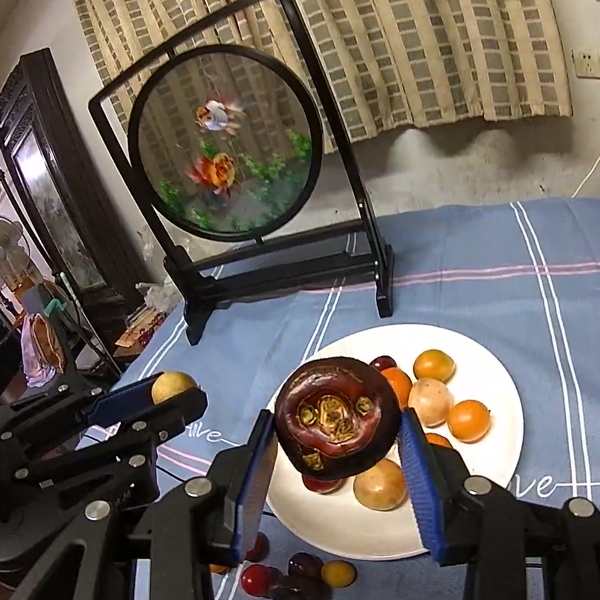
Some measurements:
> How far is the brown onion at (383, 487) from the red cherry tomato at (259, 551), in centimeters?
~13.5 cm
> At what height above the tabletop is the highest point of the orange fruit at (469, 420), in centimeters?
~3.1 cm
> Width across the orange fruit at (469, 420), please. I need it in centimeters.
~3.7 cm
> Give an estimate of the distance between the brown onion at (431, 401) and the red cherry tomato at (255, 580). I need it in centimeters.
~22.6 cm
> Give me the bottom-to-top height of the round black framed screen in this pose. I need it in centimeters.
~39.0 cm
